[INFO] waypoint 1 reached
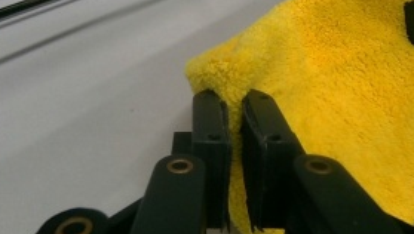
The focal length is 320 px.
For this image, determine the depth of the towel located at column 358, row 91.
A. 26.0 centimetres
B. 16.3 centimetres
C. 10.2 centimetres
B
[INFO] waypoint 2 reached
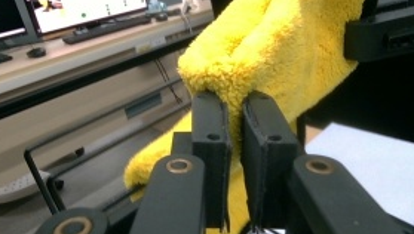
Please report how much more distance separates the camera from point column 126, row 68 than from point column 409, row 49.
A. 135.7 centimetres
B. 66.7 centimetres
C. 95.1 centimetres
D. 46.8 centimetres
C
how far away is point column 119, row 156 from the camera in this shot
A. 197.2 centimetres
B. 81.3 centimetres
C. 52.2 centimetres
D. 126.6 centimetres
A
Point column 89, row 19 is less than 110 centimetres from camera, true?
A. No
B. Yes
A
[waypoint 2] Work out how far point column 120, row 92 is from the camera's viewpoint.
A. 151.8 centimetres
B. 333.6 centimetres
A
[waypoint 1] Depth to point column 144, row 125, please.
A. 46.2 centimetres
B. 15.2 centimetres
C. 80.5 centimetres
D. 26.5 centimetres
B
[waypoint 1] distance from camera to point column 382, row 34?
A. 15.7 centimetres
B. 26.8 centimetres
A
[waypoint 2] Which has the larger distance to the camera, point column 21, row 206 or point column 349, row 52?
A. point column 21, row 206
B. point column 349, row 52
A
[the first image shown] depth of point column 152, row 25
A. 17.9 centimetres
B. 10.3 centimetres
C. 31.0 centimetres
A
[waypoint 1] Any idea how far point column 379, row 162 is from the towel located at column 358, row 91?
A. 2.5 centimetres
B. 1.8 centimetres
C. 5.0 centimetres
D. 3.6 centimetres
D
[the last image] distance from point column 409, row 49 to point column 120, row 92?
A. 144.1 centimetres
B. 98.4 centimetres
A
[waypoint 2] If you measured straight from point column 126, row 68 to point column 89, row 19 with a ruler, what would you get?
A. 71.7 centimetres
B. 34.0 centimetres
A
